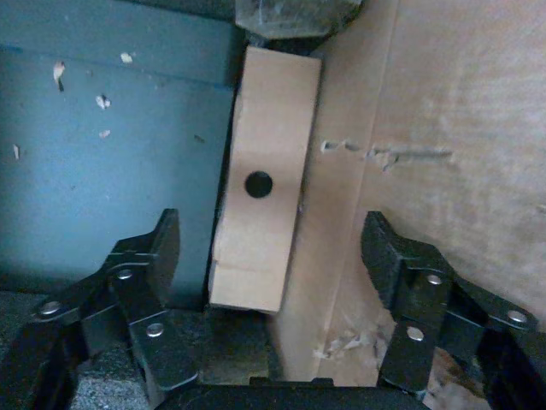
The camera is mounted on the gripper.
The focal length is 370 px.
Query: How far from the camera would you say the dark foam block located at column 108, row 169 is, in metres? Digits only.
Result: 0.278
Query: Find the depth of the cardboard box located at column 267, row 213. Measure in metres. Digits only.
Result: 0.249
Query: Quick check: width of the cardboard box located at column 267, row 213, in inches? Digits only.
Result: 1.9
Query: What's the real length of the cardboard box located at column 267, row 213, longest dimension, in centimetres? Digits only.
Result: 17.1
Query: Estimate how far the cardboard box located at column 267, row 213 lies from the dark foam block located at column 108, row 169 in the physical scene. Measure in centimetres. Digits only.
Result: 12.5
